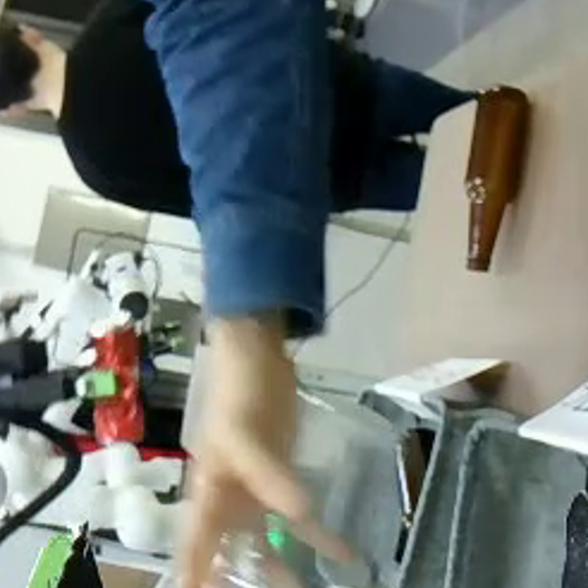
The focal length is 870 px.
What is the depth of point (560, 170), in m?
0.80
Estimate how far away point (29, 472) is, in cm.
95.8
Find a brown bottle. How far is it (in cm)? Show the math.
Location: (495, 163)
Endpoints: (478, 271), (506, 90)
Size in pixels = sqrt((506 - 478)^2 + (271 - 90)^2) = 183 px
Actual size ≈ 19.3 cm
Depth = focal length * actual size / size in pixels = 870 * 19.3 / 183 = 91.8 cm
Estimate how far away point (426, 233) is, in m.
1.11
